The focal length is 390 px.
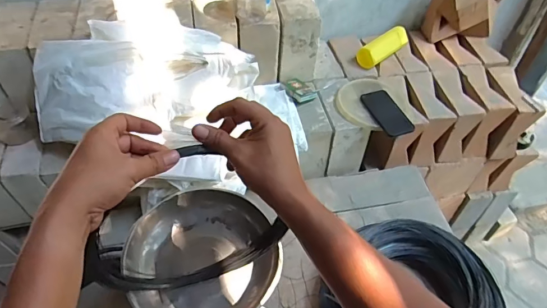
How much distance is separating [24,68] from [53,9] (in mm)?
172

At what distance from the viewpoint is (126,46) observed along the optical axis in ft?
2.854

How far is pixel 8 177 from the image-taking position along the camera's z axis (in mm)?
909

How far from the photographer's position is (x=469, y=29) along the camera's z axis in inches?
51.35

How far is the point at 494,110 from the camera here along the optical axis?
3.565 ft

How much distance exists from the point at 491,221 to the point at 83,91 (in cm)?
151.4

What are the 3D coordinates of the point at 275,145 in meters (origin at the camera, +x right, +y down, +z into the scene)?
(0.001, -0.009, 0.418)

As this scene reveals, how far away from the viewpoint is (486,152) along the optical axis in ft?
4.029

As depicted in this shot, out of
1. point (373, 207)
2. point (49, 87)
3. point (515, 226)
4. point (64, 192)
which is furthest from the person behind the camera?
point (515, 226)

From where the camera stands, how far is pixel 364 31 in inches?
51.65

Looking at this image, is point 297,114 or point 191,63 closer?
point 191,63

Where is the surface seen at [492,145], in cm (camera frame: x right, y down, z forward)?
(65.6, -2.6, 119.9)

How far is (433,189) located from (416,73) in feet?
1.294

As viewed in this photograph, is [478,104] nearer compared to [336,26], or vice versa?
[478,104]

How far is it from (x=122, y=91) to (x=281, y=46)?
0.424 metres

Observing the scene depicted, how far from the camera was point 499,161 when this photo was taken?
1.274 metres

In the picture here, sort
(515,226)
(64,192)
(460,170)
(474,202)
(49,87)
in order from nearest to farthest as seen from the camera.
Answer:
(64,192), (49,87), (460,170), (474,202), (515,226)

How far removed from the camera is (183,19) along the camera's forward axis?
3.178 ft

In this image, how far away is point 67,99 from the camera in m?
0.868

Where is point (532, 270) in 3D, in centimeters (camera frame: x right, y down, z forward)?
(108.8, 49.0, 168.1)

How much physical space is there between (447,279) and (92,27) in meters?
0.961

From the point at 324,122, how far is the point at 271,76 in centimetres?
20.6

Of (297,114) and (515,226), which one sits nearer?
(297,114)
